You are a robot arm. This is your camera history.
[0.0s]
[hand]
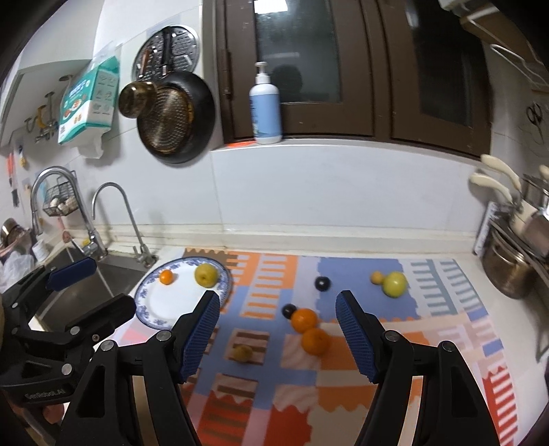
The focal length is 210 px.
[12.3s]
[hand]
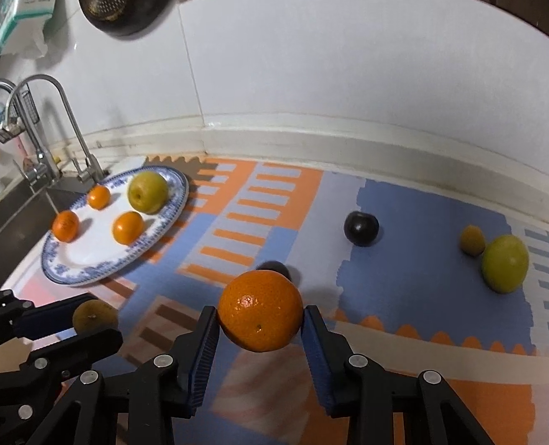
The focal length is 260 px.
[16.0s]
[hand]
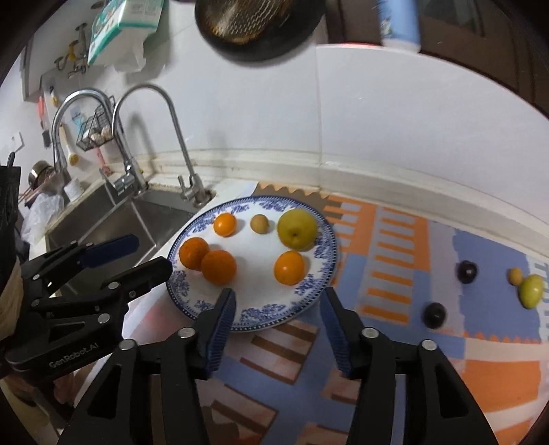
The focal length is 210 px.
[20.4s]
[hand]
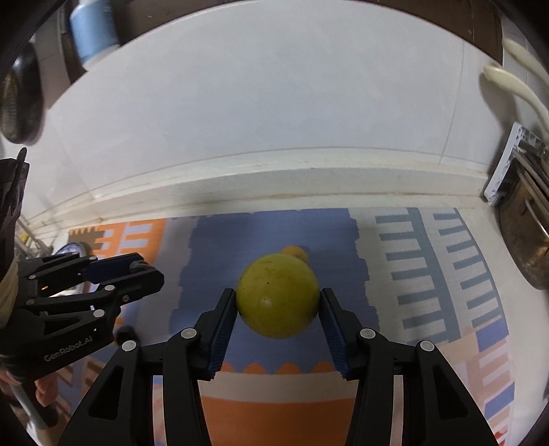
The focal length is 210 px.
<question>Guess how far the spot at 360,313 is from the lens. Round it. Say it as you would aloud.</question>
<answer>Seventeen centimetres.</answer>
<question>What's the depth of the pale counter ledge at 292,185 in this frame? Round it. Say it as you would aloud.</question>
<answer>Twenty-six centimetres.</answer>
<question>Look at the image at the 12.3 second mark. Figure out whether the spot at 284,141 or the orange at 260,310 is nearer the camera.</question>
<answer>The orange at 260,310.</answer>
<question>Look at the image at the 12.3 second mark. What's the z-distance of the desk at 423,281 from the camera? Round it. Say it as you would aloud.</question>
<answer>Eighteen centimetres.</answer>
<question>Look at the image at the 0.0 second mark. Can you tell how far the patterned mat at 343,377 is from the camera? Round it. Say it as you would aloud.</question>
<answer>Twenty-three centimetres.</answer>
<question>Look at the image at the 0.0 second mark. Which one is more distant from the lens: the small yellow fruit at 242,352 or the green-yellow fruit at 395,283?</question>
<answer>The green-yellow fruit.</answer>
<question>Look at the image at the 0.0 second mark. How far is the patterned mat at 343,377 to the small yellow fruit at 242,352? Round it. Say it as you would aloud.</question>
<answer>Fifteen centimetres.</answer>
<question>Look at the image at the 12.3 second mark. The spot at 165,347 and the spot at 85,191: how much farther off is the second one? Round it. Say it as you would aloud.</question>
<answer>Twenty-five centimetres.</answer>
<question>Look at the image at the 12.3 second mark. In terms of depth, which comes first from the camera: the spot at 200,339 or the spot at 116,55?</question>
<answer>The spot at 200,339.</answer>
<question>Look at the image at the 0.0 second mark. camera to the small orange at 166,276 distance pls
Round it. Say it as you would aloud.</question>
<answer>Forty-one centimetres.</answer>
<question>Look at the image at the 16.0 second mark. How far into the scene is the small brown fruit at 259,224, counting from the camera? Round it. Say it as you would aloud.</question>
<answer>Twenty-eight centimetres.</answer>
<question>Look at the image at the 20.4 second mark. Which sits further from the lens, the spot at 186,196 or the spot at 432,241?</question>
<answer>The spot at 186,196.</answer>
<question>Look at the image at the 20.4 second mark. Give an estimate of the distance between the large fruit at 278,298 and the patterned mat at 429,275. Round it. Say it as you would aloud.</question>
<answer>Eighteen centimetres.</answer>
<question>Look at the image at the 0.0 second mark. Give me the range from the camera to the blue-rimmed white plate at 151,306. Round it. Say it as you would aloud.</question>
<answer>Thirty-six centimetres.</answer>
